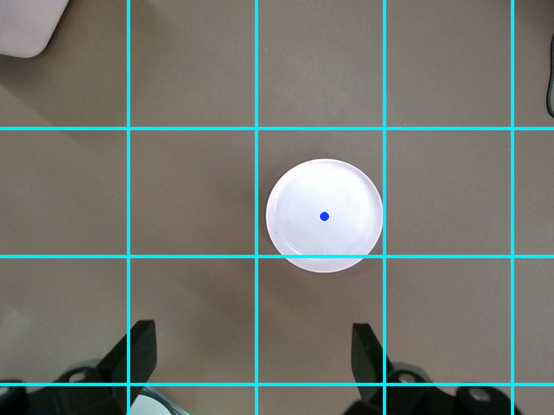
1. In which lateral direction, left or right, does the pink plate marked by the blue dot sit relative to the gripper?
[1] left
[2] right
[2] right
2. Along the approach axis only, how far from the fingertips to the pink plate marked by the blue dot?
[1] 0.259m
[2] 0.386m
[2] 0.386m
